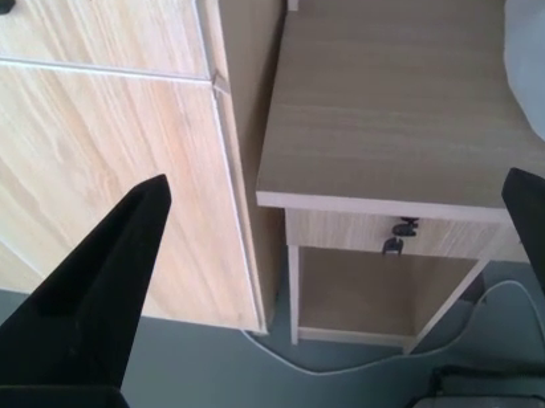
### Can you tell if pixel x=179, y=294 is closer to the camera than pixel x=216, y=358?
yes

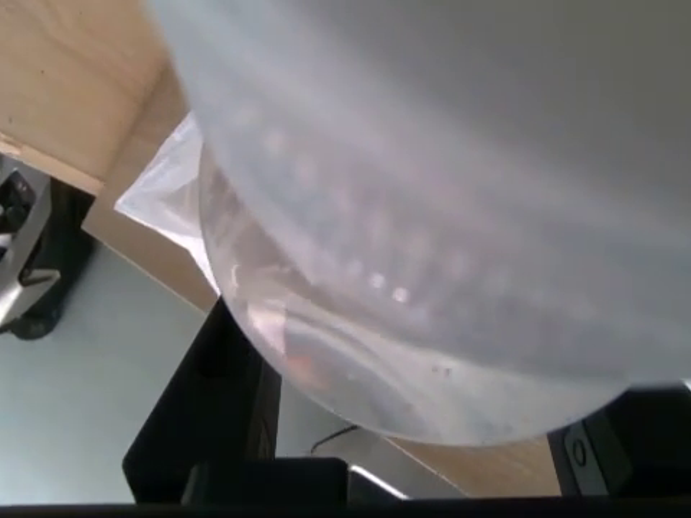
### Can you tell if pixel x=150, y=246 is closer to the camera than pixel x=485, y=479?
no

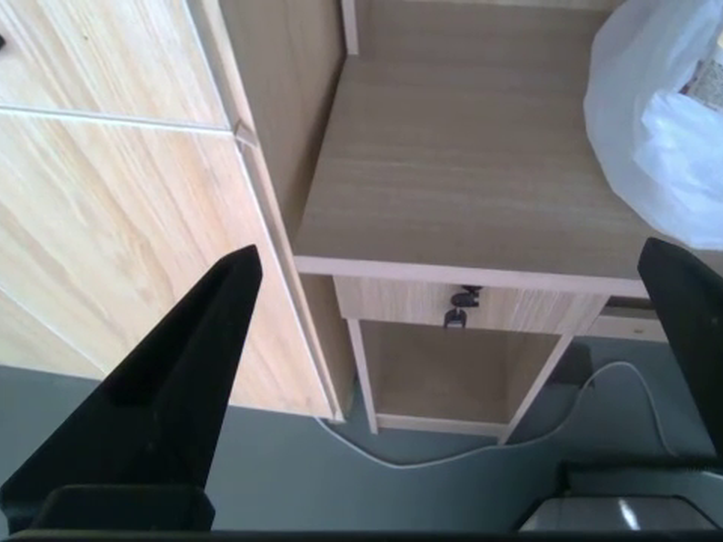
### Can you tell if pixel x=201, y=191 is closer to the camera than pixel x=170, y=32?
no

